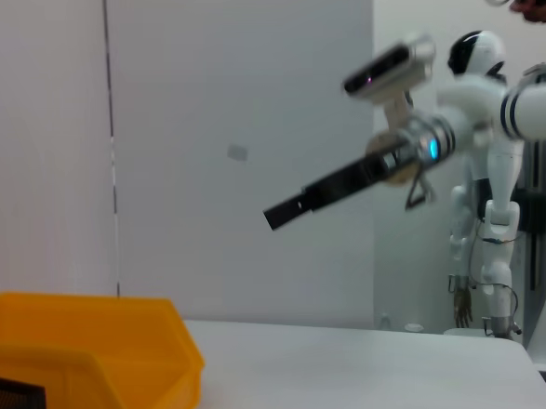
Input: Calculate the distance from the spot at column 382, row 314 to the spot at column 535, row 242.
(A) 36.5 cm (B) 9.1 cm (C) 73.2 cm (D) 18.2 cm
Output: (C) 73.2 cm
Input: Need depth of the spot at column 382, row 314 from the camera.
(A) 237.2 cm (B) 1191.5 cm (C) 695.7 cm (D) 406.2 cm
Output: (A) 237.2 cm
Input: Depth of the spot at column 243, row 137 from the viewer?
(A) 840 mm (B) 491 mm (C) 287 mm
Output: (A) 840 mm
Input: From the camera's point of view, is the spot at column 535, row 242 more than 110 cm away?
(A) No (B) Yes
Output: (B) Yes
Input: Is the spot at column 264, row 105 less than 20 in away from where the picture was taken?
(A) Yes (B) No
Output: (B) No
